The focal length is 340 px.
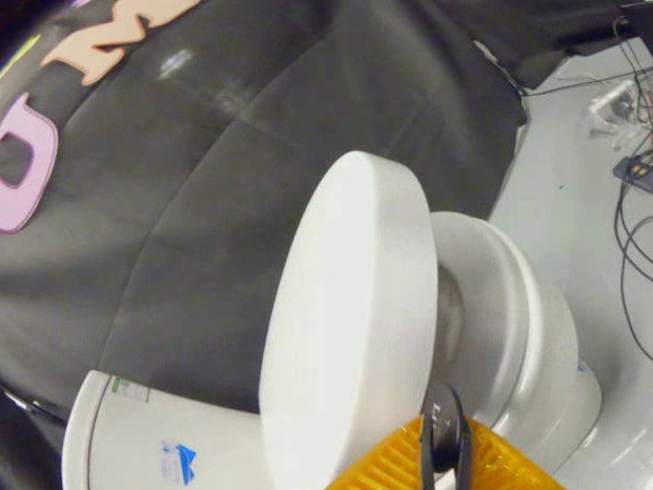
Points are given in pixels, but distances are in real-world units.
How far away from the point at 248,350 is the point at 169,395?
24.1 centimetres

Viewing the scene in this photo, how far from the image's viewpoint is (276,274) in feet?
2.35

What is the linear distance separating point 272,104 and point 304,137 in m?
0.11

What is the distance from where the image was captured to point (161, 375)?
62.7cm

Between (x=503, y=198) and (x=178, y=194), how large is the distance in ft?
2.48

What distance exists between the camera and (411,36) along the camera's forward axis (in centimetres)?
76.5

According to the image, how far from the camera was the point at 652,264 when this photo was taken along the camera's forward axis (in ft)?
1.16

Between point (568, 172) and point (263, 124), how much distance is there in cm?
68.4

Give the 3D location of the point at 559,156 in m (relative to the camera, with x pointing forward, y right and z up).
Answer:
(0.687, 0.547, 0.280)

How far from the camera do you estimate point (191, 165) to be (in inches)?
25.23

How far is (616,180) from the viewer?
19.67 inches

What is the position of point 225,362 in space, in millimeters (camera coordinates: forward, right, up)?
(683, -233, -269)

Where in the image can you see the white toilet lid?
(350, 318)

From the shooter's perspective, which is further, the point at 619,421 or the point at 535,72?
the point at 535,72

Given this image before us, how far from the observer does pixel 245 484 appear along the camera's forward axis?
13.52 inches

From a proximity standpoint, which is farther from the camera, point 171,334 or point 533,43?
point 533,43

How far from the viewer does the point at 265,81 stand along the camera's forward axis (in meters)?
0.67

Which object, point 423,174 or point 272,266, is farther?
point 423,174
